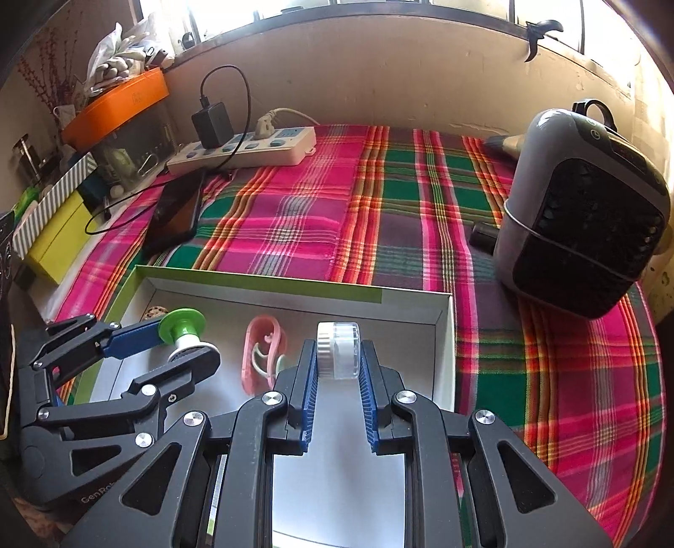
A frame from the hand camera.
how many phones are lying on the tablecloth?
There is one phone on the tablecloth.
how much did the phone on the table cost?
can't tell from the photo
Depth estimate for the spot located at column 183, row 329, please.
13.7 cm
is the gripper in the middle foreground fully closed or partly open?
partly open
